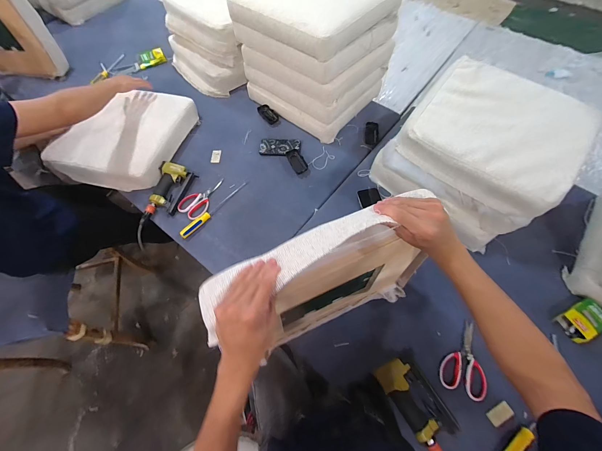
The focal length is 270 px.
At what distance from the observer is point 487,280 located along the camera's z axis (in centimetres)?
40.4

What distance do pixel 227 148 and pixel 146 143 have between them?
293mm

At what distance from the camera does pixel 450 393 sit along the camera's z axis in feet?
2.246

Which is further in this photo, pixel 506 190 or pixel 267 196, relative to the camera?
pixel 267 196

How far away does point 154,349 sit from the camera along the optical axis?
1484 mm

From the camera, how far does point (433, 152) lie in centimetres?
78.2

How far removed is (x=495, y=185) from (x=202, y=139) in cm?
104.6

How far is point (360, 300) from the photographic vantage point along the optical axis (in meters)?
0.747

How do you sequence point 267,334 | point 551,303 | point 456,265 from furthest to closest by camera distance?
point 551,303 > point 456,265 > point 267,334

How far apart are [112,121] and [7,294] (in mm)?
676

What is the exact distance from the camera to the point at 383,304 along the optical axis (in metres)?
0.782

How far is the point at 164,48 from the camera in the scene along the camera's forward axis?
156.7 centimetres

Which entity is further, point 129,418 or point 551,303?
point 129,418

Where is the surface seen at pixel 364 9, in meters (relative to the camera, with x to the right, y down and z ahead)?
(0.197, -0.675, 0.843)

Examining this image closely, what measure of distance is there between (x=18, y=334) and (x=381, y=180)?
1303 millimetres

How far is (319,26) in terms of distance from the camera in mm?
784

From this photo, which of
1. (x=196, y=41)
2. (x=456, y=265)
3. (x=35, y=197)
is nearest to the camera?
(x=456, y=265)

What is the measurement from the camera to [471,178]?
750 millimetres

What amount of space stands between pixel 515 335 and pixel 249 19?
1.105 m

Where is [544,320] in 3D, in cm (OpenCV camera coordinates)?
(70.5, 27.5, 78.0)

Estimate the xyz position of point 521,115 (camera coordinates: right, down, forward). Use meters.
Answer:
(0.630, -0.314, 0.770)

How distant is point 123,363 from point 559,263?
1963 millimetres

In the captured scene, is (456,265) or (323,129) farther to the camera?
(323,129)
